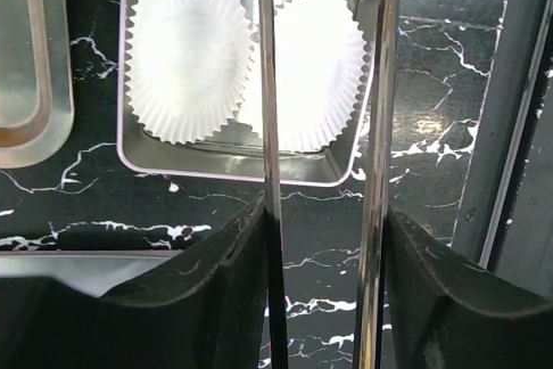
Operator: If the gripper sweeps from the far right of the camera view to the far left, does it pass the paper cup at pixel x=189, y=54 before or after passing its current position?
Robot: after
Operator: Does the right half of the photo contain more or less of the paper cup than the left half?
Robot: less
